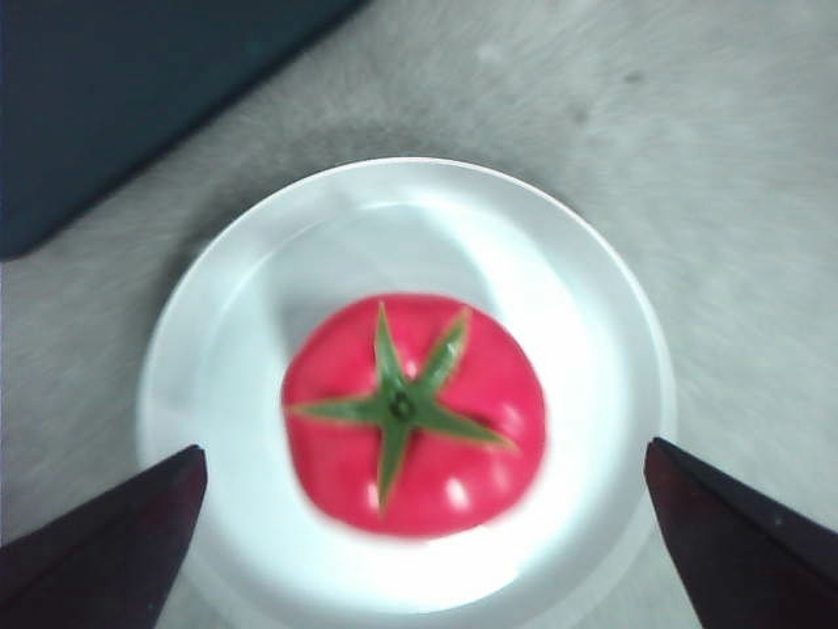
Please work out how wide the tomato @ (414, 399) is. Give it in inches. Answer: I'd put it at 3.0 inches.
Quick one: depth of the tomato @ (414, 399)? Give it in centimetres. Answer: About 16.2 centimetres from the camera.
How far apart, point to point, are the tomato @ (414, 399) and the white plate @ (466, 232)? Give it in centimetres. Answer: Just about 7.9 centimetres.
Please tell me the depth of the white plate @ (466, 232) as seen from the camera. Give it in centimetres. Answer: It's 21.8 centimetres away.
